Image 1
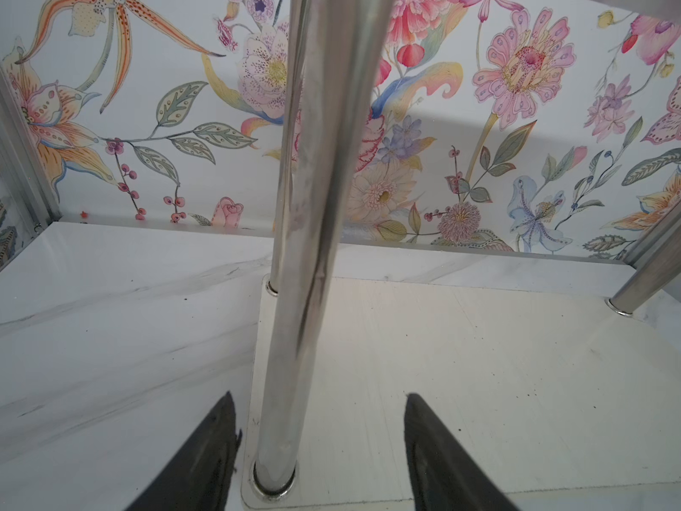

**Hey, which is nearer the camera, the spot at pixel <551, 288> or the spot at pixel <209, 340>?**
the spot at pixel <209, 340>

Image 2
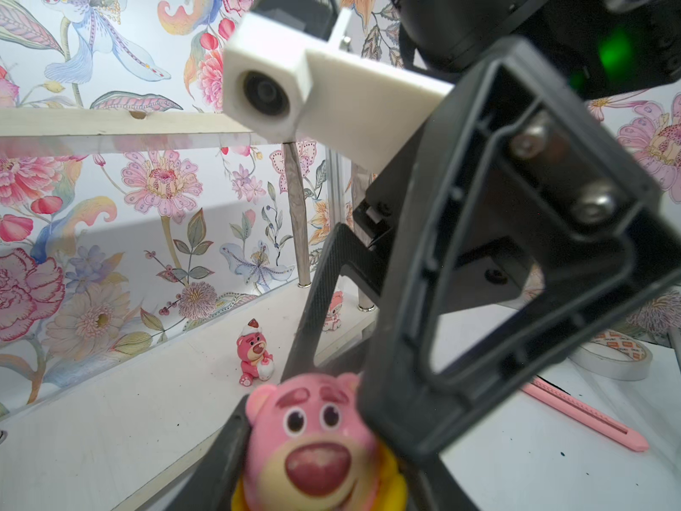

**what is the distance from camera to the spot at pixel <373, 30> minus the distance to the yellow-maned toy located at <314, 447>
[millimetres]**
about 656 millimetres

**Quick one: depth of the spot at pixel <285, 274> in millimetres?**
about 847 millimetres

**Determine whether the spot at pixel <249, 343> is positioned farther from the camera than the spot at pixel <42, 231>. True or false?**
false

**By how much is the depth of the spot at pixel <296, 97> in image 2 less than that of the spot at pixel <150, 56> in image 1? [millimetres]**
243 millimetres

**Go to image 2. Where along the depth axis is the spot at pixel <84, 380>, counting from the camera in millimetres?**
about 499 millimetres

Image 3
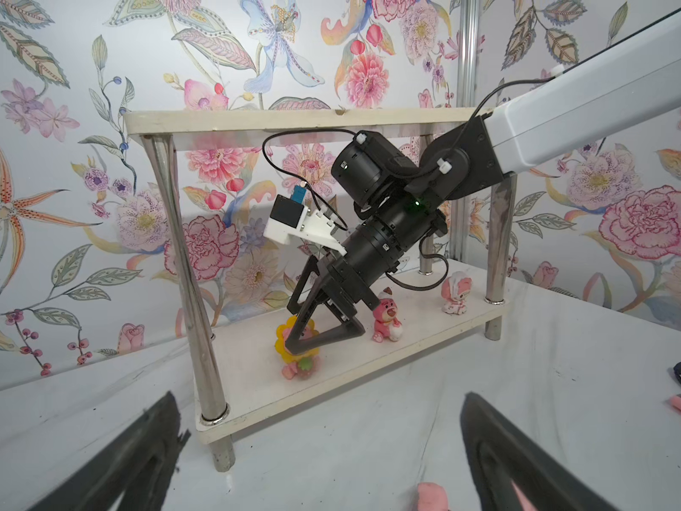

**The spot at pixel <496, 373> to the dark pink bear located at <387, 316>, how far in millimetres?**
about 190 millimetres

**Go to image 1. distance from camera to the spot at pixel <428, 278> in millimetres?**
about 489 millimetres

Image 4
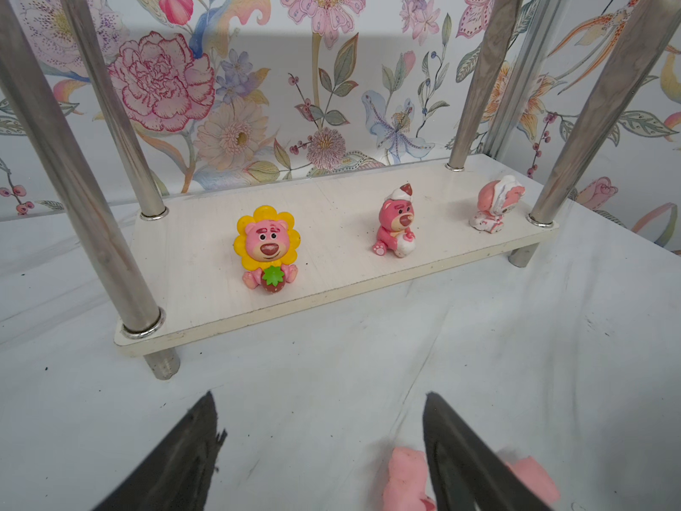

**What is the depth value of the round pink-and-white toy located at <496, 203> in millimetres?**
about 321 millimetres

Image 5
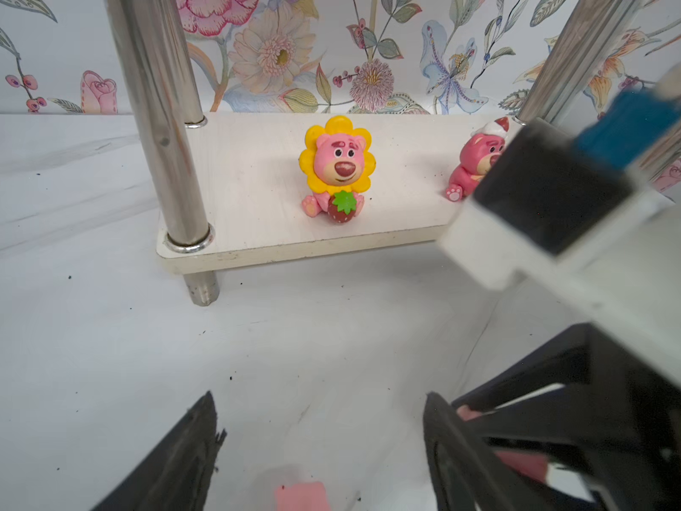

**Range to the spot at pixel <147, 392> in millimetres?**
about 184 millimetres

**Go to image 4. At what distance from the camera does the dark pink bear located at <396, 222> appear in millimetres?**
about 289 millimetres

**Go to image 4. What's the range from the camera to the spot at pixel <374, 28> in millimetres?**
about 522 millimetres

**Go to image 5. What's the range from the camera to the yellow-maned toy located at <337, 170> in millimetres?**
about 196 millimetres

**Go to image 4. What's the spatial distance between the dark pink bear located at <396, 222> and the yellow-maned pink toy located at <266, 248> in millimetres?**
about 131 millimetres

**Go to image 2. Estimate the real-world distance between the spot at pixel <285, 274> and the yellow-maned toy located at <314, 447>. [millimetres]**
about 796 millimetres

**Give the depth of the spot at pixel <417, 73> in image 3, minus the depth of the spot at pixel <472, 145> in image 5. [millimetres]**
529 millimetres

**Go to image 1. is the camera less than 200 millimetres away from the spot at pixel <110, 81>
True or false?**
false

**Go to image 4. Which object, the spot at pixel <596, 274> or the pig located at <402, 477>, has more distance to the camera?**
the spot at pixel <596, 274>

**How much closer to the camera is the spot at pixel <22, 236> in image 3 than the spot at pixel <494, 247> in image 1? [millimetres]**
200 millimetres

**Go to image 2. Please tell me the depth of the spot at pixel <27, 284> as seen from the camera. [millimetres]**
about 428 millimetres

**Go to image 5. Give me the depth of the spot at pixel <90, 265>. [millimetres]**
about 232 millimetres

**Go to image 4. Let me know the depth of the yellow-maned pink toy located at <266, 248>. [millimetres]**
about 232 millimetres

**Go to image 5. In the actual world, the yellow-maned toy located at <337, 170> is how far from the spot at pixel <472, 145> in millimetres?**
about 128 millimetres

